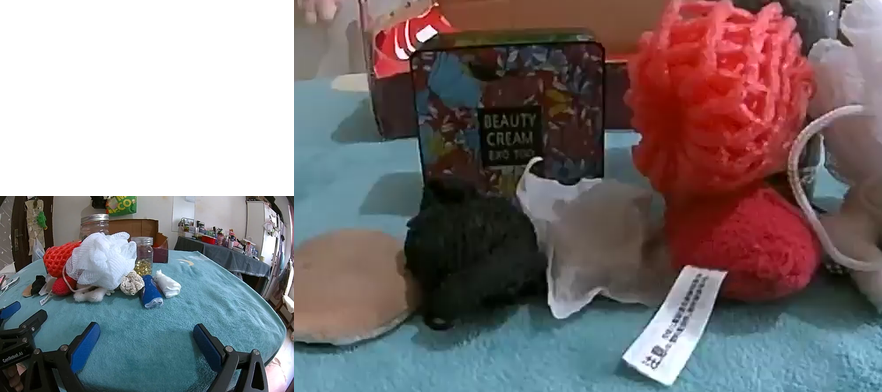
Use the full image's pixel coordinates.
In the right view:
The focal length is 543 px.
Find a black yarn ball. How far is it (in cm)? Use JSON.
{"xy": [469, 255], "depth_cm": 13.6}
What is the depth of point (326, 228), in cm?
19.7
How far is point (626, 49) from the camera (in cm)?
52.2
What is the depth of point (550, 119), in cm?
18.8
